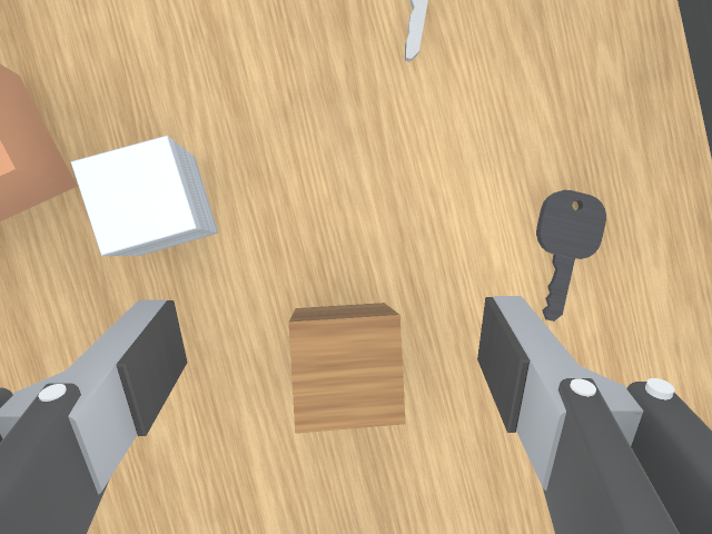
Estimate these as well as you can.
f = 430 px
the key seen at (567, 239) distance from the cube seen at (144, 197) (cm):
13.9
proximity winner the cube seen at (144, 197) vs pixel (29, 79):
cube seen at (144, 197)
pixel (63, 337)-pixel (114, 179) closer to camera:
pixel (114, 179)
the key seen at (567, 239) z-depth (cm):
15.5
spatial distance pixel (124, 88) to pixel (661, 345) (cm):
21.1
